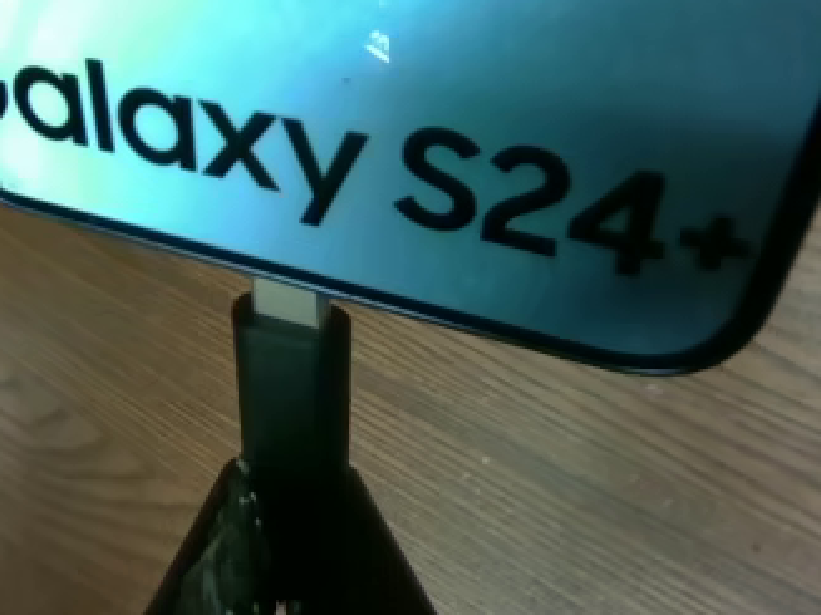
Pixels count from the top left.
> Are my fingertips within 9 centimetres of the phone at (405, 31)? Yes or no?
Yes
